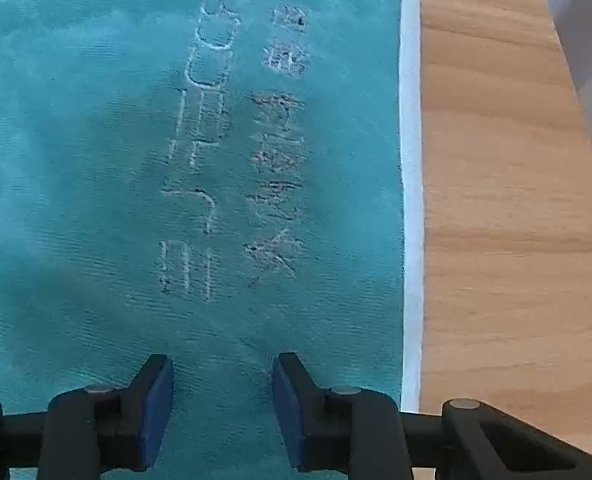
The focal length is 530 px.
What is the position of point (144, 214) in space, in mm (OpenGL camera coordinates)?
(-51, 9, -178)

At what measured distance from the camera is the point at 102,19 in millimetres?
198

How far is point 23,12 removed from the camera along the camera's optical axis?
0.193 meters

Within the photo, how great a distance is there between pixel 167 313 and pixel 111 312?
18 mm

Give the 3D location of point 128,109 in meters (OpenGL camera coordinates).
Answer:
(-0.061, 0.049, -0.188)

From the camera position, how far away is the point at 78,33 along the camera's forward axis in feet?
0.639

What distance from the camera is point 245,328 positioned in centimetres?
17.2

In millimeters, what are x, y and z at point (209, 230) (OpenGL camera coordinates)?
(-29, 3, -180)

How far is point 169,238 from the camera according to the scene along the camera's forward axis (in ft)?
0.581

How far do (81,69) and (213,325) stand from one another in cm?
11.1

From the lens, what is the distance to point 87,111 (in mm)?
185

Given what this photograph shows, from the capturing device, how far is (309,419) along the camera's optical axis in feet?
0.313

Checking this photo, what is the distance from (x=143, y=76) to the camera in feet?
0.631

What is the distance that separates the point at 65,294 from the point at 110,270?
1.7cm

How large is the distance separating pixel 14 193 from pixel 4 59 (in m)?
0.063

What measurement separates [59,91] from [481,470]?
0.615 feet

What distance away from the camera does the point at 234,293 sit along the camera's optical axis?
0.575 ft
